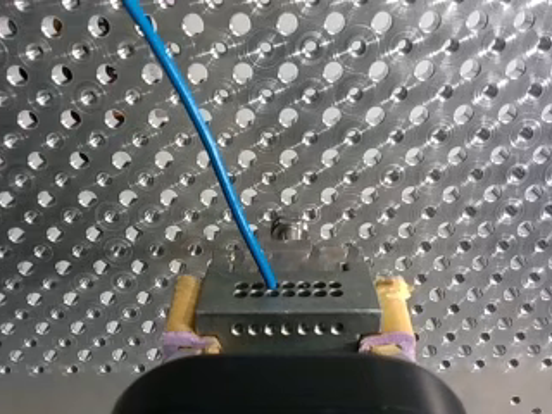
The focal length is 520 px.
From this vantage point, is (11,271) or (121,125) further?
(11,271)

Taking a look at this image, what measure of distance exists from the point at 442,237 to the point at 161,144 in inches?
6.21

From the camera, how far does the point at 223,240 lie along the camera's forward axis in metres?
0.278

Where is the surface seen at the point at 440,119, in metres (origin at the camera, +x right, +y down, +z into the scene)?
(0.081, -0.043, 0.256)

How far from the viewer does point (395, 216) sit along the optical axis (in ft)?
0.913

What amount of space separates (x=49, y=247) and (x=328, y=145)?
0.517ft

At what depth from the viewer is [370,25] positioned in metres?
0.235

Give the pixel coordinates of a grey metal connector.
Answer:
(287,294)

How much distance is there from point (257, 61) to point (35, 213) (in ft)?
0.459

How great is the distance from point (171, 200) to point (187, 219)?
0.013 m

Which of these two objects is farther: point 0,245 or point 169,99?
point 0,245

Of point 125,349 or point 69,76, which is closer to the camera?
point 69,76

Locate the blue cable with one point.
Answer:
[207,140]

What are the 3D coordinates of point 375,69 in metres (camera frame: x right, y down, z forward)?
(0.046, -0.064, 0.245)

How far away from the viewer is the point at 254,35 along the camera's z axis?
0.236m

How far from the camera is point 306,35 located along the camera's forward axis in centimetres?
23.7

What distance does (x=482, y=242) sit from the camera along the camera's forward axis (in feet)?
0.939

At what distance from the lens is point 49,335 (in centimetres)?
30.4

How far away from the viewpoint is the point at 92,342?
12.01 inches
